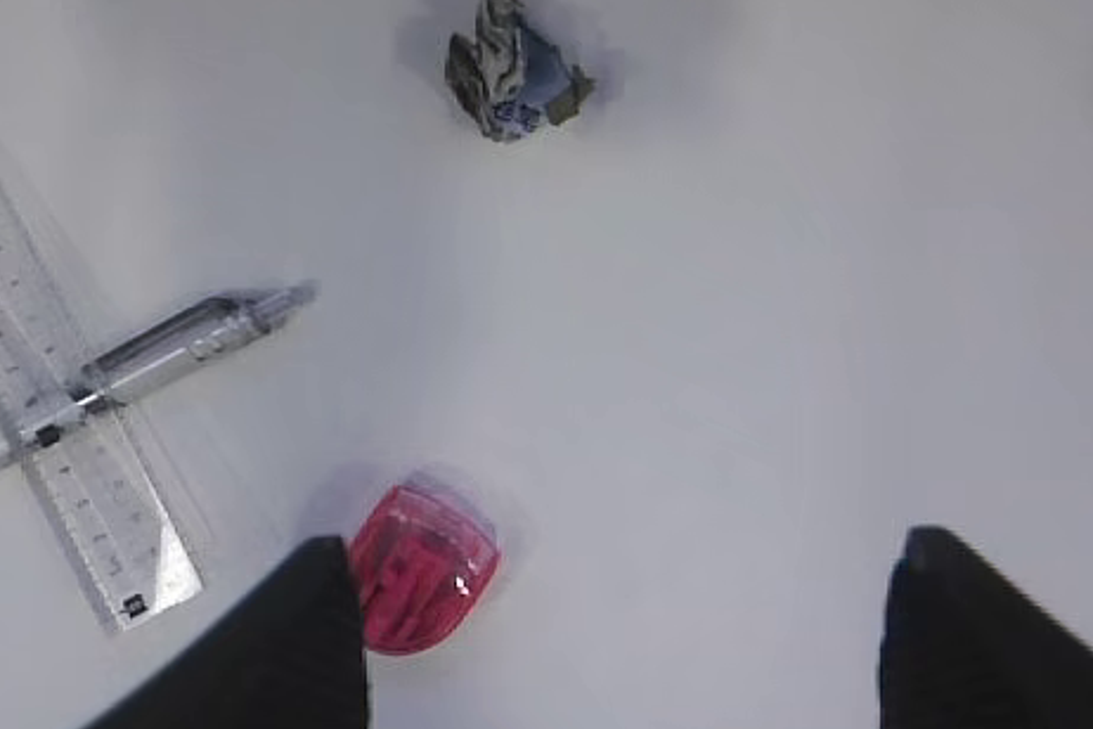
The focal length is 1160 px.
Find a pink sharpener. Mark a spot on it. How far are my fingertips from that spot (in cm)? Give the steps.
Where the fingertips would meet: at (617, 565), depth: about 12.1 cm
Pink sharpener: at (424, 566), depth: about 31.1 cm
Forward = object depth - fingertip depth = 31.1 - 12.1 = 19.0 cm
Right of the fingertips: about -5.3 cm
Down from the fingertips: about 4.0 cm
Distance = sqrt(forward^2 + right^2 + down^2) = sqrt(19.0^2 + (-5.3)^2 + 4.0^2) = 20.1 cm
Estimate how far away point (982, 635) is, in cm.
9.4
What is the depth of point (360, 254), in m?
0.319
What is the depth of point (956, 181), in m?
0.326
